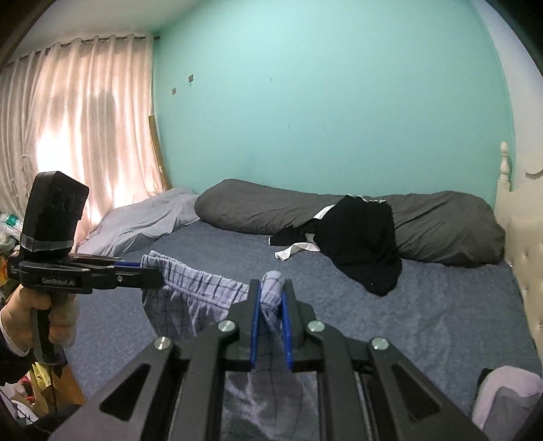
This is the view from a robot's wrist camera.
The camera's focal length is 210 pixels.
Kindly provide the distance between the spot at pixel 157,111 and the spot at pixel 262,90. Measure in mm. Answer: ~1381 mm
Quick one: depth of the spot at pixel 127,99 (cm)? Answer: ~135.0 cm
